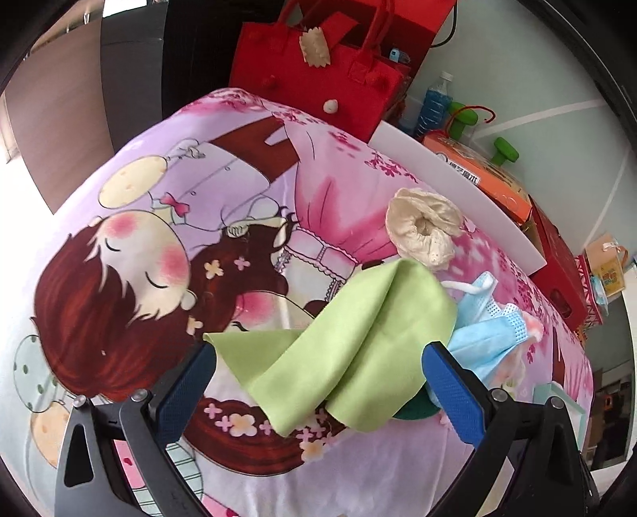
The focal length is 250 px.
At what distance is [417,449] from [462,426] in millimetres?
118

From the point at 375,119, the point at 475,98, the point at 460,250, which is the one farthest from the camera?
the point at 475,98

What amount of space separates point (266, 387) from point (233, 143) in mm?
218

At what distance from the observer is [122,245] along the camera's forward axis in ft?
0.431

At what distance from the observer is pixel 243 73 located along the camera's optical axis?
309 millimetres

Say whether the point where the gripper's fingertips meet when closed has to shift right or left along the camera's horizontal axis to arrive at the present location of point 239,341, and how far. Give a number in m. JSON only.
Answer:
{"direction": "left", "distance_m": 0.047}

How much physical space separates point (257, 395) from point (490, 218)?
40.5cm

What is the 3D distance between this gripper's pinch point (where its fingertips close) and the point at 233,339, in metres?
0.051

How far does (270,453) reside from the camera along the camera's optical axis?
0.118 m

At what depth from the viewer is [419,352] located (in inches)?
4.81

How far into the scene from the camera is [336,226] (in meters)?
0.215

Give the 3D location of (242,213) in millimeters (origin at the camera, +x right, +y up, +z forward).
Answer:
(-59, 47, 181)

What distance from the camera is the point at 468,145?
475 millimetres

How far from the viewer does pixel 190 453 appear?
10.3cm

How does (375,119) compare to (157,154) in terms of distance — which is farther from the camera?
(375,119)

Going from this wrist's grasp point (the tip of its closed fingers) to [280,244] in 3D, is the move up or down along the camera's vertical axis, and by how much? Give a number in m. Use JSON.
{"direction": "up", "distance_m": 0.057}

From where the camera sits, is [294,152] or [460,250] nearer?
[294,152]

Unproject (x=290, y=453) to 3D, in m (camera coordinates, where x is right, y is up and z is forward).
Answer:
(-0.017, -0.112, 0.122)

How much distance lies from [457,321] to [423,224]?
5.03 inches

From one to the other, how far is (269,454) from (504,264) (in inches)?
15.37

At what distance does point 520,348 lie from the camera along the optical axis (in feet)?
0.413

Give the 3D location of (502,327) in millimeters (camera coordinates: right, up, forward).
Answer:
(112, -33, 115)

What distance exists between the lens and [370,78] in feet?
0.822

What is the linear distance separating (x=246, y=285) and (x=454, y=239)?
25.1 cm

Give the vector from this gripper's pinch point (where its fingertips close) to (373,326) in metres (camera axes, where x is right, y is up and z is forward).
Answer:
(0.032, 0.005, 0.004)

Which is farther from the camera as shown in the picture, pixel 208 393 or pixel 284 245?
pixel 284 245

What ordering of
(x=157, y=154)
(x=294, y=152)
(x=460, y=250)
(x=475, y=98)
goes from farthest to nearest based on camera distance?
(x=475, y=98) → (x=460, y=250) → (x=294, y=152) → (x=157, y=154)
